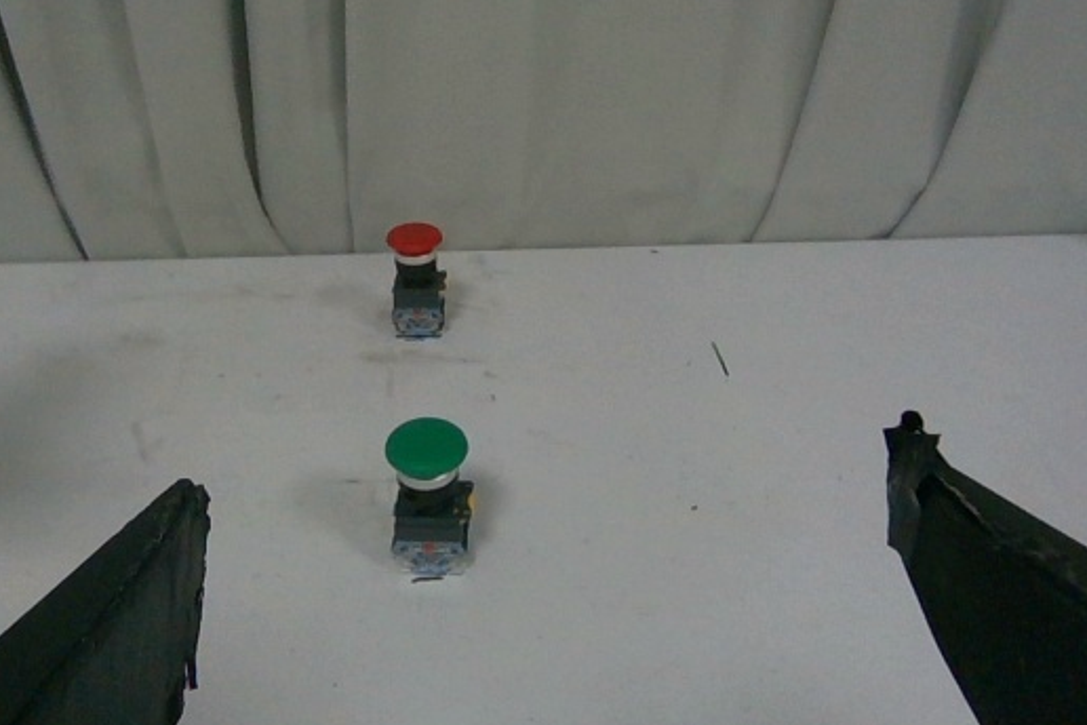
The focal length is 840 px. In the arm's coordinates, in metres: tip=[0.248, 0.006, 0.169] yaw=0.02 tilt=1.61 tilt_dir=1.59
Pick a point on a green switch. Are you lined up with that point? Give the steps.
Green switch: pixel (428, 498)
Where the gripper would land, going straight down: below the picture
Offset right in the picture ≈ -0.024 m
Offset up in the picture ≈ 0.219 m
Picture right, in the arm's axes = (cos(yaw), sin(yaw)) = (cos(0.02), sin(0.02)) = (1.000, 0.020)
Picture up, in the arm's axes = (-sin(yaw), cos(yaw)) = (-0.020, 1.000)
Move = offset right * picture right + offset up * picture up = -0.024 * (1.000, 0.020) + 0.219 * (-0.020, 1.000) = (-0.028, 0.219) m
Goal = tip + move = (0.248, 0.006) + (-0.028, 0.219) = (0.220, 0.225) m
Length of the move = sqrt((-0.028)^2 + 0.219^2) = 0.221 m
Lined up (within 0.02 m)? 0.221 >= 0.02, so no
